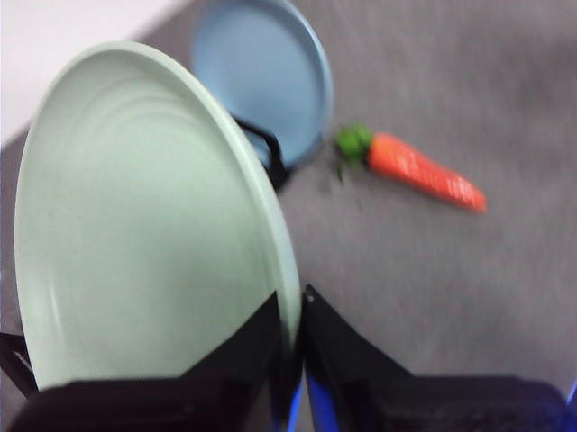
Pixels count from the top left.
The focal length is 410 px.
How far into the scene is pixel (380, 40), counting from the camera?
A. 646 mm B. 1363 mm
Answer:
A
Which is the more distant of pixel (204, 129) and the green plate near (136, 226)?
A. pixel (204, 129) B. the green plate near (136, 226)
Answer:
B
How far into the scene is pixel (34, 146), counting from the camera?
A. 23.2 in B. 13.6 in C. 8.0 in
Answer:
C
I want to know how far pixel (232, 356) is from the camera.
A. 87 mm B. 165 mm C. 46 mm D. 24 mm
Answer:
A
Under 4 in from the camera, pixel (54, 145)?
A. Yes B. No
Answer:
B
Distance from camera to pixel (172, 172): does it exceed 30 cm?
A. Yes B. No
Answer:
B
